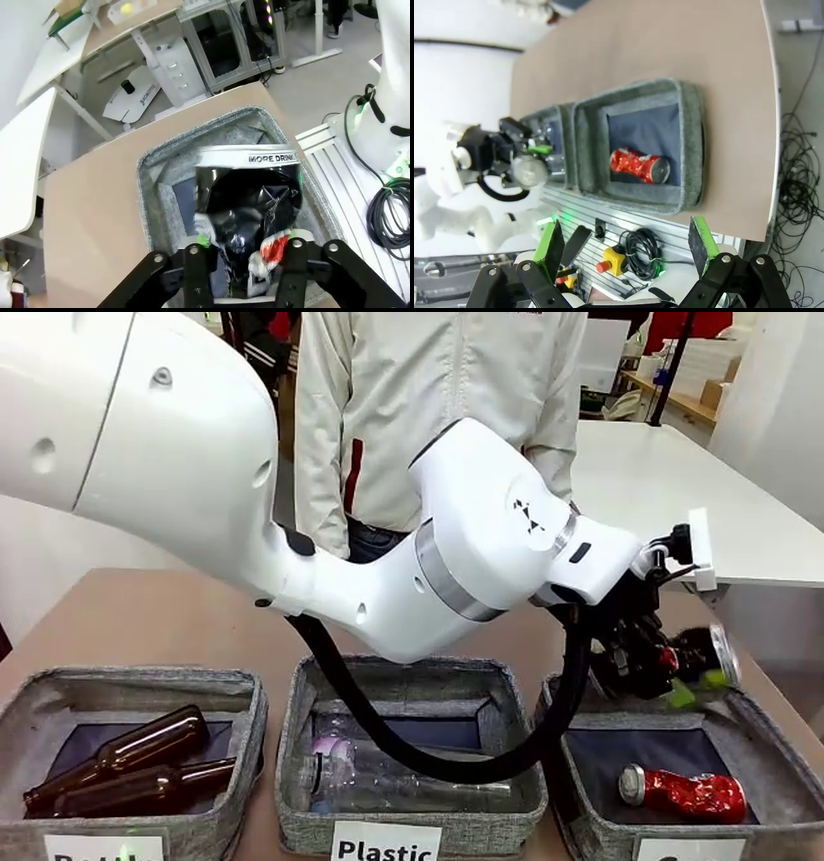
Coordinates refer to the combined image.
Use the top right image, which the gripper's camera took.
> What is the distance between the camera and point 620,41? Give it in centimetres.
53 centimetres
> From point 633,180, how far is the basket at 692,148? Give it in centimetres.
19 centimetres
> In this picture, how far from the camera is the basket at 692,148? Give it in centimetres.
35 centimetres
> how much farther is point 633,180 compared to point 681,66
Give it in centimetres.
10 centimetres
> how far is it point 620,41 to the red can at 639,164
Give it in centimetres.
31 centimetres
> Find the depth of the red can at 639,164. Give it in centimetres.
44 centimetres
> Give the depth of point 467,164 relative to the camera. Give it in centimetres.
36 centimetres
